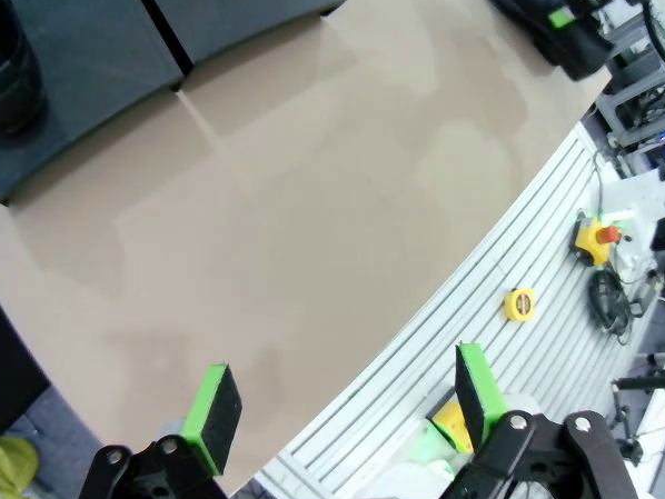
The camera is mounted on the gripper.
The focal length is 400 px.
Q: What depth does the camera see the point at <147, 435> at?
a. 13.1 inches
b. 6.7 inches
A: a
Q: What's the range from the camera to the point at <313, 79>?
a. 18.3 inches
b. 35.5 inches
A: a
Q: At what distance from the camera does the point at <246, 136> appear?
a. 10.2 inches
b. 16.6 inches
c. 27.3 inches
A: b
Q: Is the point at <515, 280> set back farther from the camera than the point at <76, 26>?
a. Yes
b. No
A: a
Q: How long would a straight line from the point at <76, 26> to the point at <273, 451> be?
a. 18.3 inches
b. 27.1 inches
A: a
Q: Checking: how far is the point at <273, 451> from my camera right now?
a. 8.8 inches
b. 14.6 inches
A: b
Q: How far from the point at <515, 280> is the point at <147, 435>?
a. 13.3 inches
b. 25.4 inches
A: b
